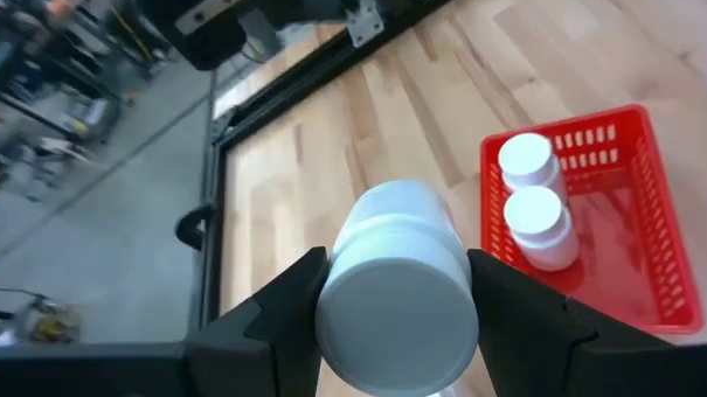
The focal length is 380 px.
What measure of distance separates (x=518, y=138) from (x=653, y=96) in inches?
5.49

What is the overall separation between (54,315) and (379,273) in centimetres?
305.0

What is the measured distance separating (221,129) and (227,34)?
436 millimetres

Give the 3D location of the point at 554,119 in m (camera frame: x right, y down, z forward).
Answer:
(0.187, -0.073, 0.346)

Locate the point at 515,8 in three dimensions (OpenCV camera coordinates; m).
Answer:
(0.191, -0.223, 0.437)

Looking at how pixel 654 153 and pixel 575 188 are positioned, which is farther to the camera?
pixel 575 188

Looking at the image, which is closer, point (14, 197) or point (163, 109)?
point (163, 109)

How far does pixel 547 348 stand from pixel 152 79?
13.513 ft

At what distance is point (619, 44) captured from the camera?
343mm

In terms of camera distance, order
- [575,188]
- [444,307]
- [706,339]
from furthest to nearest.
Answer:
[575,188]
[706,339]
[444,307]

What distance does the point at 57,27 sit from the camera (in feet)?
10.241

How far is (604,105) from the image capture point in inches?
12.82

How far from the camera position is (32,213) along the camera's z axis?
3.595m

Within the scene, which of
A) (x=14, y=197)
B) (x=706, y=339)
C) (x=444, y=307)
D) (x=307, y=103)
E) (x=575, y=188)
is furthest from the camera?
(x=14, y=197)

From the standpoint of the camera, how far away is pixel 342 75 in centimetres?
56.5

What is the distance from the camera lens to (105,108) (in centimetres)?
338.2

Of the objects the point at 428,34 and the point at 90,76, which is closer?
the point at 428,34

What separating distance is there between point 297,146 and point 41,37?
3.673m

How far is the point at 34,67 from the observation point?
3.088 meters

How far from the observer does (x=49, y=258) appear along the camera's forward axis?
2866mm

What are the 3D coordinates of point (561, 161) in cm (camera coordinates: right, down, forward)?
(17.0, -3.0, 30.4)

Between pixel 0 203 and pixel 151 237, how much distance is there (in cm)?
341.8

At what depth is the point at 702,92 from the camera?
0.287 m
